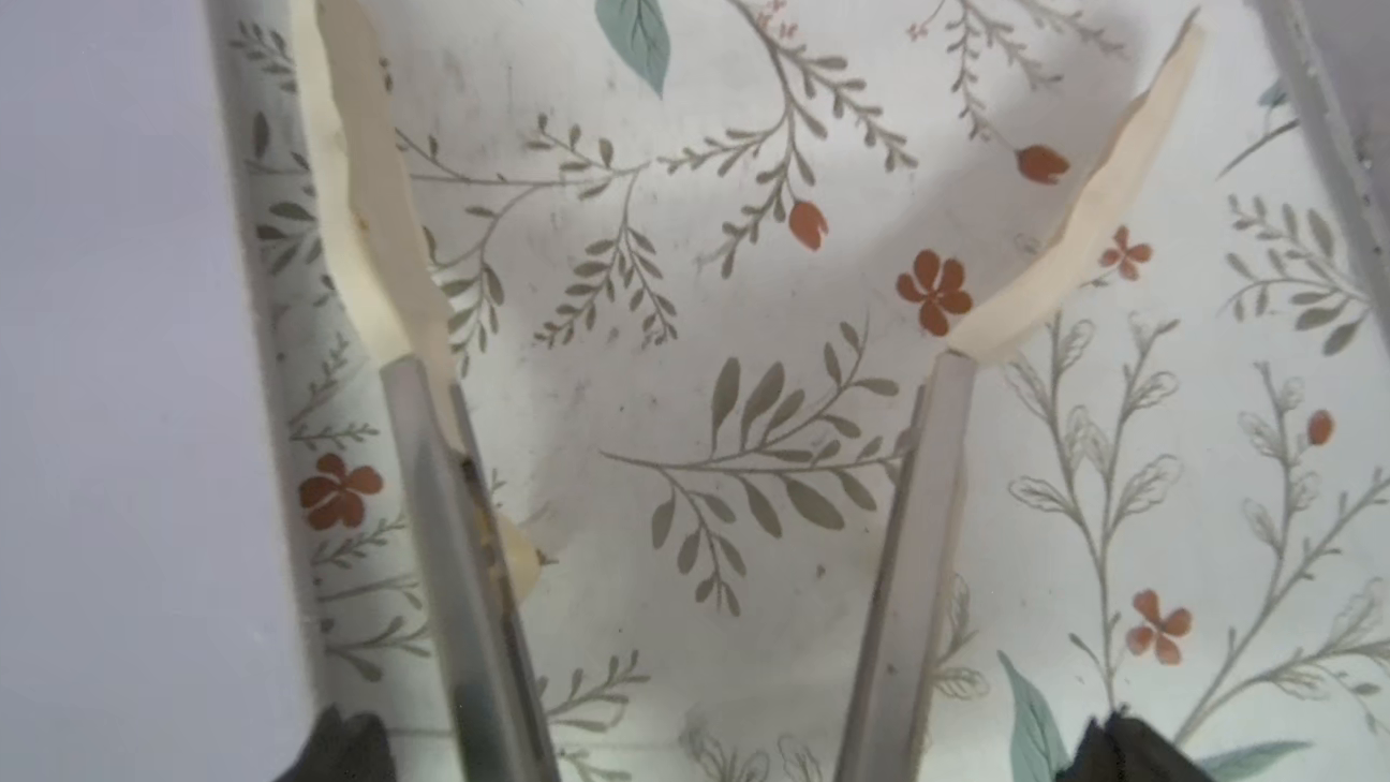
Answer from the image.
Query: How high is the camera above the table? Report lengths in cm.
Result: 14.8 centimeters
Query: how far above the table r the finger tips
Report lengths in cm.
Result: 4.6 centimeters
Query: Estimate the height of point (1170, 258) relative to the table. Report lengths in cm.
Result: 0.0 centimeters
